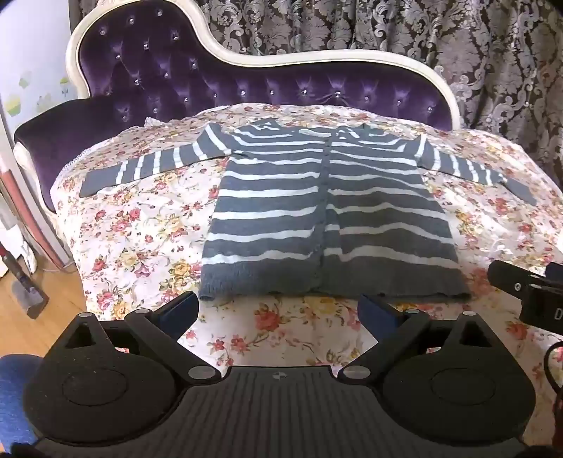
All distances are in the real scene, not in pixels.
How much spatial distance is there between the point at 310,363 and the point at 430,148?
0.481m

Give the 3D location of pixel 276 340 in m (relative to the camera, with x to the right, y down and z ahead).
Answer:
(-0.002, 0.088, 0.207)

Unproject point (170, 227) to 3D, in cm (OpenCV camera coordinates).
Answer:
(-14.8, -1.0, 33.7)

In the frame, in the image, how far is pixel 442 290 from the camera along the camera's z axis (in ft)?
0.744

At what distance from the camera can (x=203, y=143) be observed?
0.471m

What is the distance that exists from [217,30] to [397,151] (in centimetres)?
65.7

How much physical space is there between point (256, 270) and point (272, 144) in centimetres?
28.0

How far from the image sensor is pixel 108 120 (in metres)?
0.630

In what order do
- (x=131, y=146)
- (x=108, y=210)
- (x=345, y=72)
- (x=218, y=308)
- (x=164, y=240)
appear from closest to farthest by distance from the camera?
1. (x=218, y=308)
2. (x=164, y=240)
3. (x=108, y=210)
4. (x=131, y=146)
5. (x=345, y=72)

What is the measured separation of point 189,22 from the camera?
589 mm

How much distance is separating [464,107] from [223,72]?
2.526 ft

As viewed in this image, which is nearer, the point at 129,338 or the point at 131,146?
the point at 129,338

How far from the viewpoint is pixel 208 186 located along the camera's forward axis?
0.388 metres

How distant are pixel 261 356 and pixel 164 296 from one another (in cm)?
12.6

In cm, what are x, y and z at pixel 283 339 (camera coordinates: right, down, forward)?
(0.4, 8.7, 20.8)

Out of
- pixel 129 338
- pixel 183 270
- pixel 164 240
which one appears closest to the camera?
pixel 129 338

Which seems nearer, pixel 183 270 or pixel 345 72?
pixel 183 270

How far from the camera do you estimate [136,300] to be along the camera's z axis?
25.2cm

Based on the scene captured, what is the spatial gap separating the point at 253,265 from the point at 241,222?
0.077m

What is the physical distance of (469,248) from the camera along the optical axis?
0.936ft

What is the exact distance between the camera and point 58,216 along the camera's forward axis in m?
0.456

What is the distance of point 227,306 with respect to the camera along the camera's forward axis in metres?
0.237

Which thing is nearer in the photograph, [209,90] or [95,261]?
[95,261]
